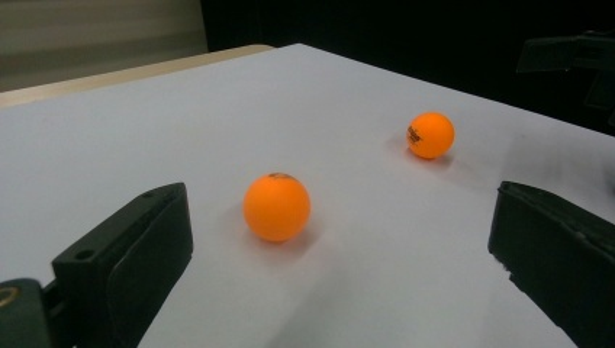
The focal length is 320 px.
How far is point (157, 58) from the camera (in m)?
1.48
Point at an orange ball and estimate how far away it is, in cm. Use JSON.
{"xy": [276, 199], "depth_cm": 17.3}
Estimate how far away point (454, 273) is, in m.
0.19
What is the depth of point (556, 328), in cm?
16.2
